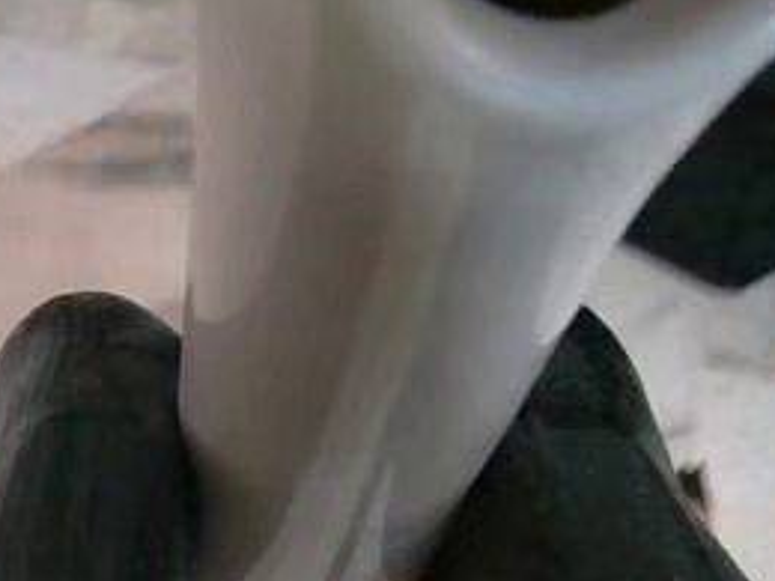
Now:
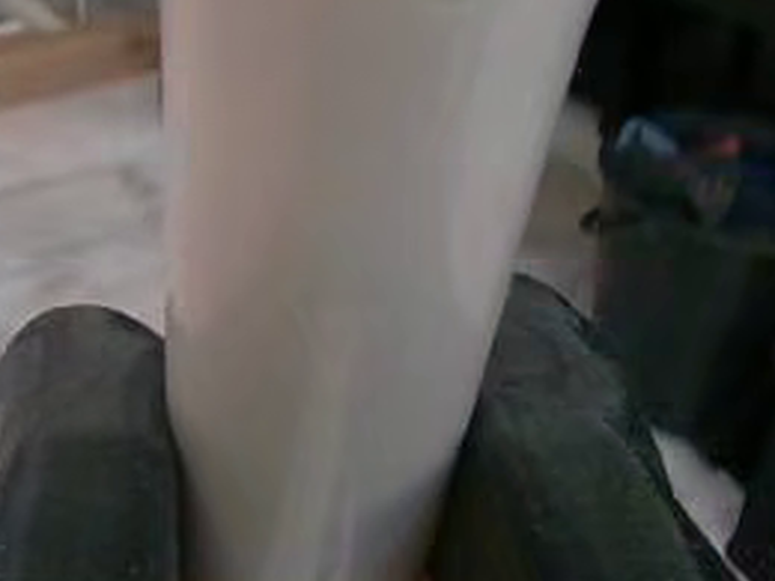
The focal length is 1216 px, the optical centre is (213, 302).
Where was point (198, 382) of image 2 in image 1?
moved
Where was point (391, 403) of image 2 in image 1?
moved
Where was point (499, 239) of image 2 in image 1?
moved
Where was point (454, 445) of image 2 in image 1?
on the gripper
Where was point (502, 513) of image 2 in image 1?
on the gripper
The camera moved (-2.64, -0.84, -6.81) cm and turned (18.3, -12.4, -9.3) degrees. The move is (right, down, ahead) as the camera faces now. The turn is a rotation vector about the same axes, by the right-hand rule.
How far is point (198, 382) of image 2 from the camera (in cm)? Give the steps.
In image 1: it moved, so can't triangulate
Depth by eye ≈ 7.7 cm
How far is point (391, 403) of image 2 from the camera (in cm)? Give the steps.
In image 1: it moved, so can't triangulate
Depth by eye ≈ 7.3 cm
